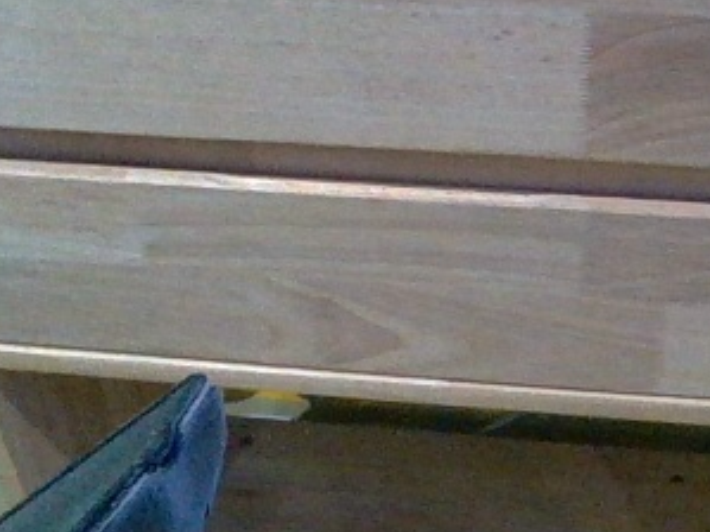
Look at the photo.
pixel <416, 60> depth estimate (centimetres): 46
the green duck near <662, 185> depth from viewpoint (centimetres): no green duck in this image
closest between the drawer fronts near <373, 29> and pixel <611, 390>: drawer fronts near <373, 29>
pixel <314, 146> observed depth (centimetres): 51
